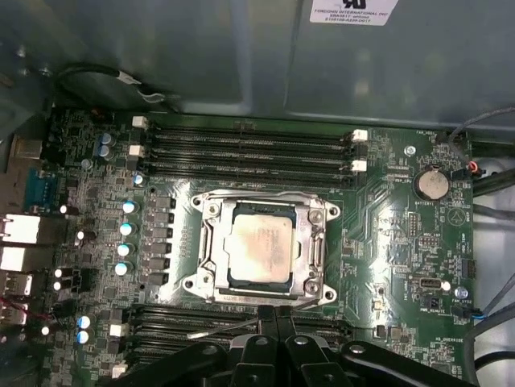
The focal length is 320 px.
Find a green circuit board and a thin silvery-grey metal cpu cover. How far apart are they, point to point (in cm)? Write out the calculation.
Green circuit board: pixel (387, 217), depth ≈ 21.8 cm
Thin silvery-grey metal cpu cover: pixel (212, 241), depth ≈ 21.3 cm
Offset in the image plane ≈ 12.0 cm
Depth offset = 21.8 − 21.3 = 0.5 cm
Total distance = √(offset in the image plane² + depth offset²) = √(12.0² + 0.5²) = 12.0 cm
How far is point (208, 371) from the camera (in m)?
0.098
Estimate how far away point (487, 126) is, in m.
0.216
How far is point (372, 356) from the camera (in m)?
0.102
